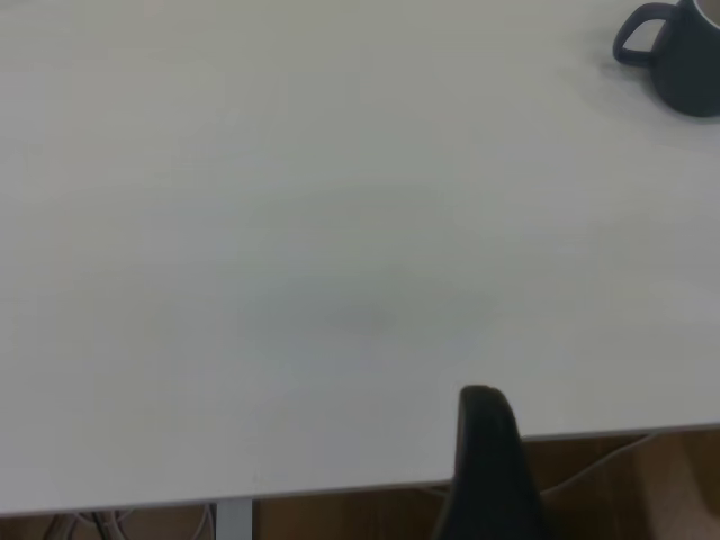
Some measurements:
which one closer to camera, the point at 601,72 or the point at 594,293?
the point at 594,293

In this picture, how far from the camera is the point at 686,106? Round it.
about 55 cm

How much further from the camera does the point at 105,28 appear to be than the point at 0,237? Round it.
about 8 cm

